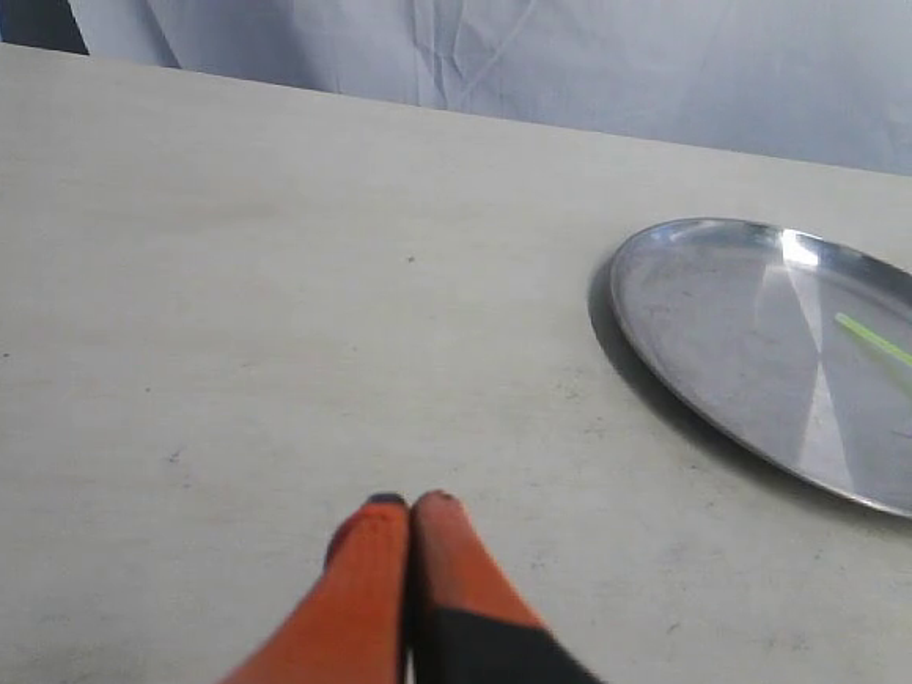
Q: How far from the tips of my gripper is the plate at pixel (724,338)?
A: 32.2 centimetres.
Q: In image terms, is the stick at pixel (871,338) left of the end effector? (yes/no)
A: No.
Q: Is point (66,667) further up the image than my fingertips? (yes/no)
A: No.
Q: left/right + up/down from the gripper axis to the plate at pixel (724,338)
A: Right: 16.0 centimetres, then down: 6.6 centimetres.
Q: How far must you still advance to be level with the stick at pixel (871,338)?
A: 29.6 centimetres.
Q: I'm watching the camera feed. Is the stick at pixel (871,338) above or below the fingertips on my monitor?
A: Above.
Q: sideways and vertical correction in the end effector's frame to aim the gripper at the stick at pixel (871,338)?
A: Right: 25.0 centimetres, then down: 7.5 centimetres.
